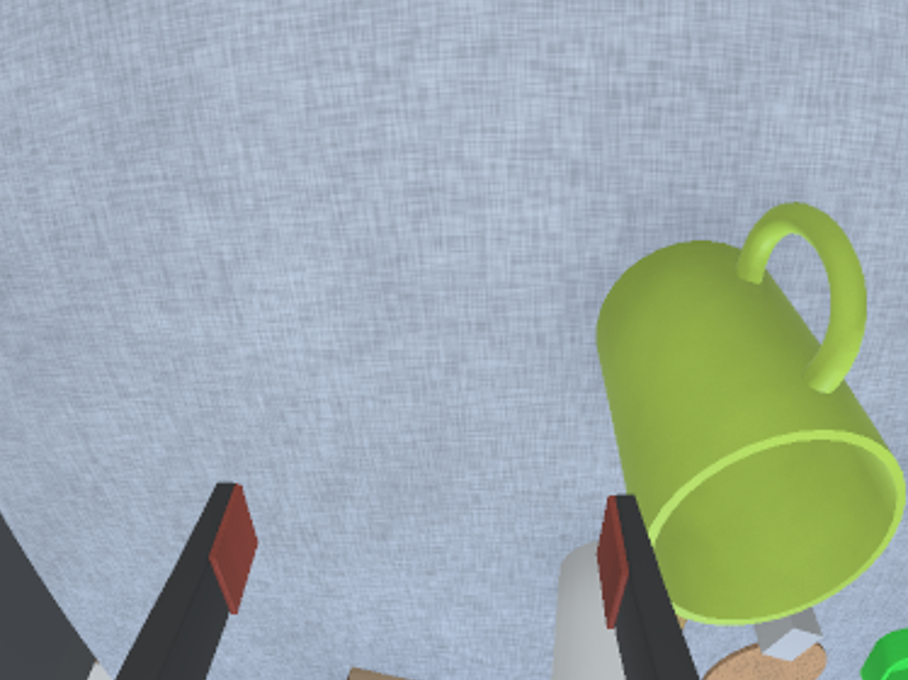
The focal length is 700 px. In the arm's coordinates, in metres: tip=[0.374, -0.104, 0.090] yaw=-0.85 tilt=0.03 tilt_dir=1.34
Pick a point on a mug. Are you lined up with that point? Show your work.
Mug: pixel (734, 397)
Going straight down, the gripper lands at: (460, 236)
Gap right in the picture ~ 0.075 m
Gap up in the picture ~ -0.001 m
Picture right, in the arm's axes = (cos(yaw), sin(yaw)) = (cos(-0.85), sin(-0.85)) = (0.660, -0.751)
Picture up, in the arm's axes = (-sin(yaw), cos(yaw)) = (0.751, 0.660)
Move = gap right * picture right + gap up * picture up = 0.075 * (0.660, -0.751) + (-0.001) * (0.751, 0.660) = (0.049, -0.057) m
Target = tip + move = (0.374, -0.104) + (0.049, -0.057) = (0.423, -0.161) m
Length of the move = sqrt(0.049**2 + (-0.057)**2) = 0.075 m
Lined up (within 0.02 m)? 0.075 >= 0.02, so no
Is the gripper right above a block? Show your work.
Block: pixel (787, 635)
Going straight down, the gripper lands at: (460, 236)
Gap right in the picture ~ 0.185 m
Gap up in the picture ~ -0.213 m
Picture right, in the arm's axes = (cos(yaw), sin(yaw)) = (cos(-0.85), sin(-0.85)) = (0.660, -0.751)
Picture up, in the arm's axes = (-sin(yaw), cos(yaw)) = (0.751, 0.660)
Move = gap right * picture right + gap up * picture up = 0.185 * (0.660, -0.751) + (-0.213) * (0.751, 0.660) = (-0.038, -0.280) m
Target = tip + move = (0.374, -0.104) + (-0.038, -0.280) = (0.336, -0.384) m
Length of the move = sqrt((-0.038)**2 + (-0.280)**2) = 0.283 m
Lined up (within 0.02 m)? 0.283 >= 0.02, so no
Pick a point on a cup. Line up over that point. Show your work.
Cup: pixel (588, 673)
Going straight down, the gripper lands at: (460, 236)
Gap right in the picture ~ 0.058 m
Gap up in the picture ~ -0.155 m
Picture right, in the arm's axes = (cos(yaw), sin(yaw)) = (cos(-0.85), sin(-0.85)) = (0.660, -0.751)
Picture up, in the arm's axes = (-sin(yaw), cos(yaw)) = (0.751, 0.660)
Move = gap right * picture right + gap up * picture up = 0.058 * (0.660, -0.751) + (-0.155) * (0.751, 0.660) = (-0.078, -0.146) m
Target = tip + move = (0.374, -0.104) + (-0.078, -0.146) = (0.296, -0.250) m
Length of the move = sqrt((-0.078)**2 + (-0.146)**2) = 0.166 m
Lined up already (within 0.02 m)? 0.166 >= 0.02, so no
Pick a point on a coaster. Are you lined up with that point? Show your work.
Coaster: pixel (761, 678)
Going straight down, the gripper lands at: (460, 236)
Gap right in the picture ~ 0.202 m
Gap up in the picture ~ -0.299 m
Picture right, in the arm's axes = (cos(yaw), sin(yaw)) = (cos(-0.85), sin(-0.85)) = (0.660, -0.751)
Picture up, in the arm's axes = (-sin(yaw), cos(yaw)) = (0.751, 0.660)
Move = gap right * picture right + gap up * picture up = 0.202 * (0.660, -0.751) + (-0.299) * (0.751, 0.660) = (-0.091, -0.349) m
Target = tip + move = (0.374, -0.104) + (-0.091, -0.349) = (0.283, -0.453) m
Length of the move = sqrt((-0.091)**2 + (-0.349)**2) = 0.361 m
Lined up (within 0.02 m)? 0.361 >= 0.02, so no
